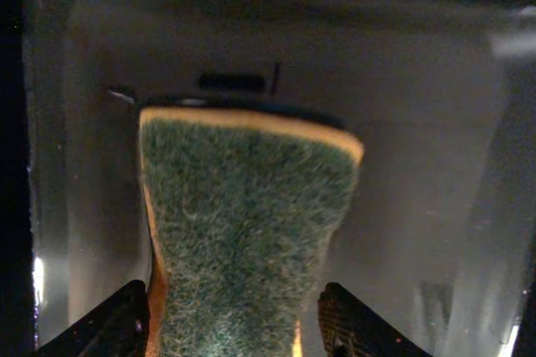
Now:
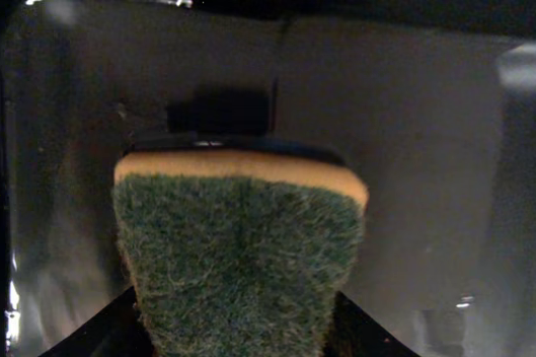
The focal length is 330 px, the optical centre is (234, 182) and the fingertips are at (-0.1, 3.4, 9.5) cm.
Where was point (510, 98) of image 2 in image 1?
[505, 68]
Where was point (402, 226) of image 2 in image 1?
[400, 191]
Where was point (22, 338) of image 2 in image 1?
[47, 297]
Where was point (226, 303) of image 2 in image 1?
[231, 243]
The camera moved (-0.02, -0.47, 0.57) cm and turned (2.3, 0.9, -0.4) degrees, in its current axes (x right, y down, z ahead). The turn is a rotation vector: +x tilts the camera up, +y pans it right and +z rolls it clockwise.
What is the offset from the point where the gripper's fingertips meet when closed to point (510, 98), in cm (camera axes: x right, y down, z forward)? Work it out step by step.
In image 1: (505, 68)
Lens distortion: small
Corrected for the turn = (505, 68) rotated by (-2.3, -0.9, 0.4) degrees = (494, 86)
Parallax in x = 494 - 510 = -16 px
Pixels from centre = 494 - 234 = 260 px
Depth = (focal length * move right - pixels from centre * move ahead) / parallax = (330 * (-0.02) - 260 * 0.57) / (-16) = (-6.6 - 148.2) / (-16) = -154.8 / (-16) = 9.7 cm
Right of the camera = (x - centre x) * depth / focal length = (510 - 234) * 9.7 / 330 = 8.1 cm
Down from the camera = (y - centre y) * depth / focal length = (98 - 182) * 9.7 / 330 = -2.5 cm
From the fingertips = (right, down, depth) - fingertips = (8.1, -2.5, 9.7) - (-0.1, 3.4, 9.5) = (8.2, -5.9, 0.2) cm
Between the fingers? no
